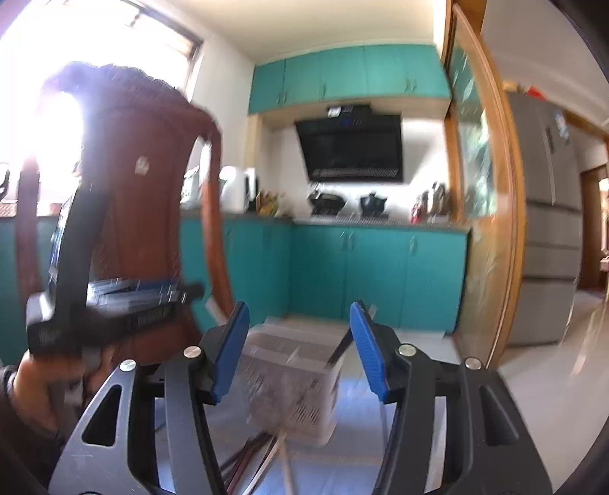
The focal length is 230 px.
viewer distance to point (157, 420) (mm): 241
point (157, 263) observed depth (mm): 320
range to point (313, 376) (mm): 240
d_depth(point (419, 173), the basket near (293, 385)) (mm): 1554
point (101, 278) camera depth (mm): 223
